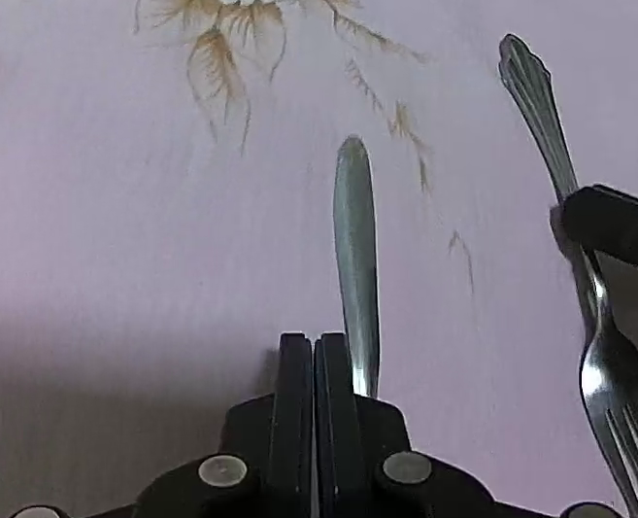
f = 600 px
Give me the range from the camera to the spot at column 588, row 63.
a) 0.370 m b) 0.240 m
b

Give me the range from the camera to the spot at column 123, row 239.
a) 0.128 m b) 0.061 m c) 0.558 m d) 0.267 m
a

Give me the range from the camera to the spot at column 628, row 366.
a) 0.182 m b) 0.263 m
a

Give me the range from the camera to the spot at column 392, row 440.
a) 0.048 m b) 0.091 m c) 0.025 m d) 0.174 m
b

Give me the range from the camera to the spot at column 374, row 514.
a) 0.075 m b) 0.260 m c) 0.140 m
a

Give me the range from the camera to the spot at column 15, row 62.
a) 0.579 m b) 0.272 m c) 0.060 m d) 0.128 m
d

